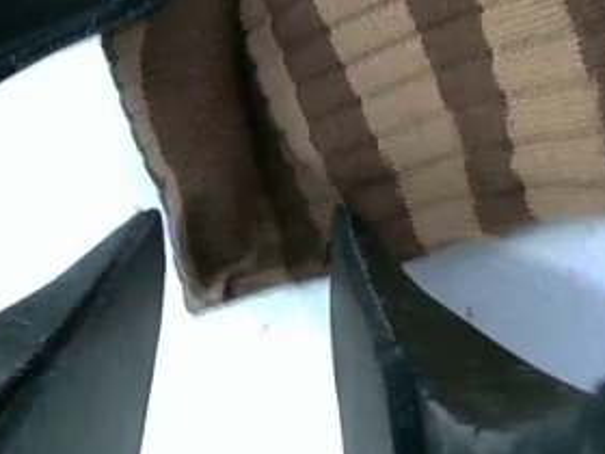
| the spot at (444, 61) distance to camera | 4.8 in |
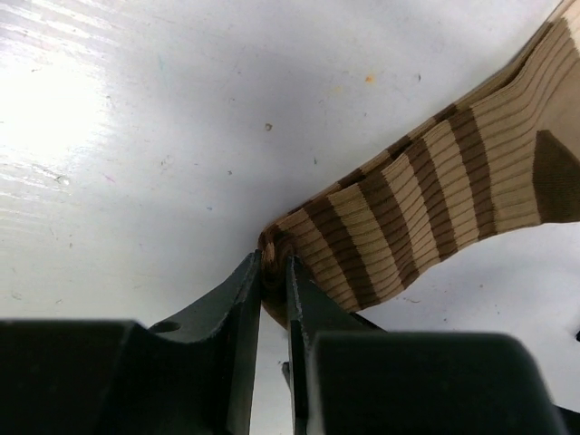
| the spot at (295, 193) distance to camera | 5.9 in |
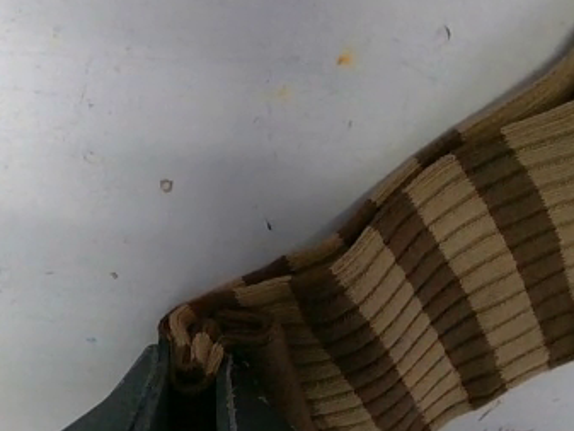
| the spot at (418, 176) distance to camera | 6.0 in |
